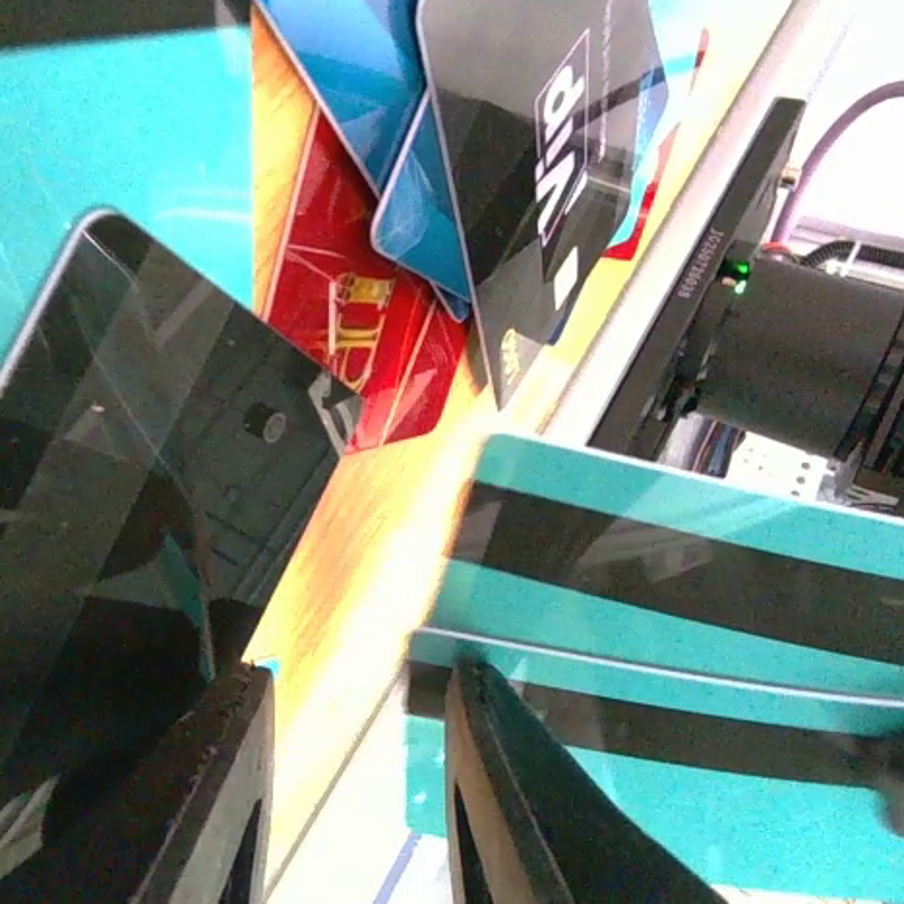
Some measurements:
Question: If the red card at [357, 312] is dragged toward the glossy black card at [109, 537], which side of the red card at [357, 312] trails, right or left? Format: JSON
Answer: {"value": "right"}

Question: From the camera's view, to catch the glossy black card at [109, 537] before it topples sideways into the red card at [357, 312], put the support on its left or right side? Format: JSON
Answer: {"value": "right"}

